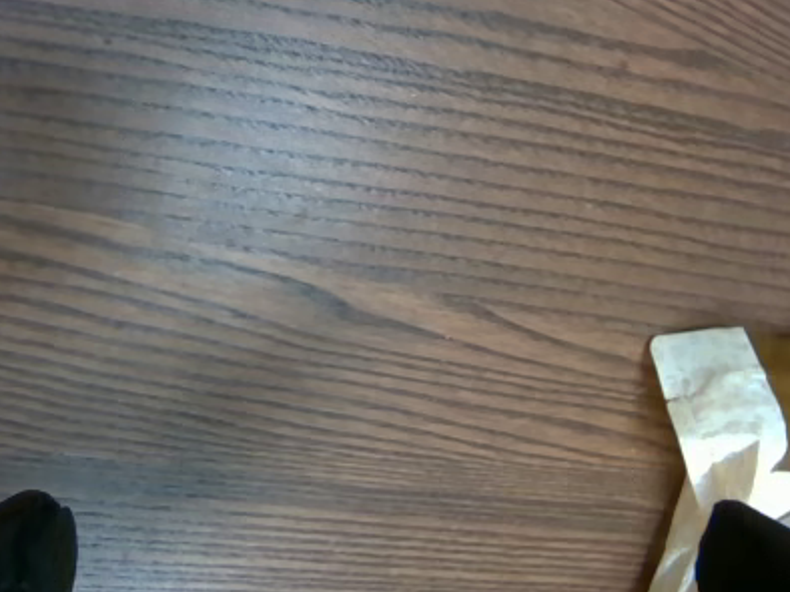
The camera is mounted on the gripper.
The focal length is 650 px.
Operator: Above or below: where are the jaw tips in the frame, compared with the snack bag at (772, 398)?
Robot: below
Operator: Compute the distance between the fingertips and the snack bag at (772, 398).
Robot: 22.8 centimetres
